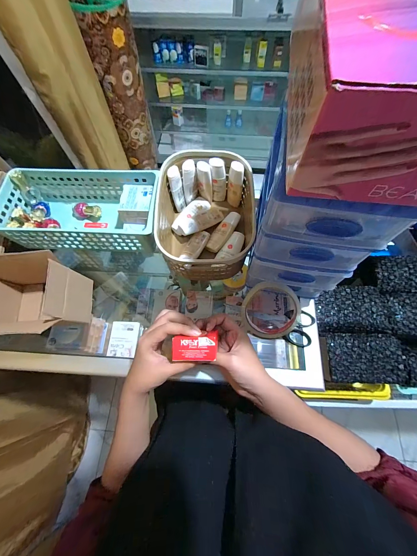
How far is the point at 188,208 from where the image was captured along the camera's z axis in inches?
18.03

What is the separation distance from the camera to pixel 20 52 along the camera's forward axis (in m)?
0.648

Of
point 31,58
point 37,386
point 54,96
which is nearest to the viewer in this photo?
point 31,58

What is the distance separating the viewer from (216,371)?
0.363 m

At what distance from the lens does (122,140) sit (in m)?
1.299

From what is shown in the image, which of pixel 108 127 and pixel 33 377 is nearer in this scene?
pixel 33 377

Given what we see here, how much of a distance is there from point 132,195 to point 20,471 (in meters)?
1.015

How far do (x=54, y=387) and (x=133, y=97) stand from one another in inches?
54.80

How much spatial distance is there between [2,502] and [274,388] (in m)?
1.005

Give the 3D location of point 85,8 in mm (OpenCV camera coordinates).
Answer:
(-443, -973, 818)

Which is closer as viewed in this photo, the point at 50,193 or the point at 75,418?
the point at 50,193

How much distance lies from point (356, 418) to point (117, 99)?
6.412ft

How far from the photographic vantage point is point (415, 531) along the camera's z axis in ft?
0.728

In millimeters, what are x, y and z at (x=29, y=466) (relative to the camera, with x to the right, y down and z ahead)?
(-639, 670, 806)

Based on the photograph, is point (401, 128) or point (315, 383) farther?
point (315, 383)

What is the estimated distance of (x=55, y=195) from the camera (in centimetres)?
47.4

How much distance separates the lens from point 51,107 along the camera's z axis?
0.797 m

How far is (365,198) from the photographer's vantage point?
14.9cm

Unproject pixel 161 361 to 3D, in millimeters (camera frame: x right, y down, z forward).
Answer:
(-65, 116, 312)

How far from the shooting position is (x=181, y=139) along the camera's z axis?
5.383ft

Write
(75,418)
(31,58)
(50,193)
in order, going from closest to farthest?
(50,193) < (31,58) < (75,418)

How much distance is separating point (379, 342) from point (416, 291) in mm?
164

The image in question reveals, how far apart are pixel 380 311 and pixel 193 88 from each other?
63.77 inches
